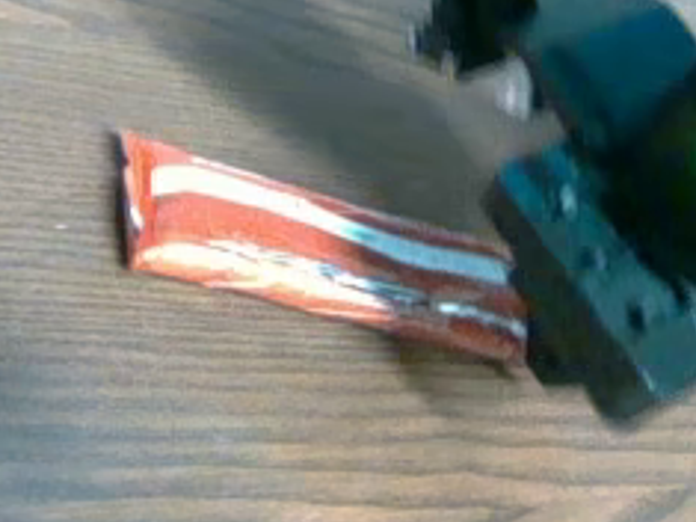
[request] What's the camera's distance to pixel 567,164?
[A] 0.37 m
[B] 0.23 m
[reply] [B] 0.23 m
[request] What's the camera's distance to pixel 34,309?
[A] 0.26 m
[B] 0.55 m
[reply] [A] 0.26 m
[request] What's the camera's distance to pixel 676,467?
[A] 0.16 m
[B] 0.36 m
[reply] [B] 0.36 m
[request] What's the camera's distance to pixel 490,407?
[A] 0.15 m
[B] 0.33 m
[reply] [B] 0.33 m
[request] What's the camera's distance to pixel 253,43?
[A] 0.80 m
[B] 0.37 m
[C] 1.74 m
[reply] [B] 0.37 m
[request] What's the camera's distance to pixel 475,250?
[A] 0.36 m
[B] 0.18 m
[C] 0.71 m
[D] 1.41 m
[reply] [A] 0.36 m
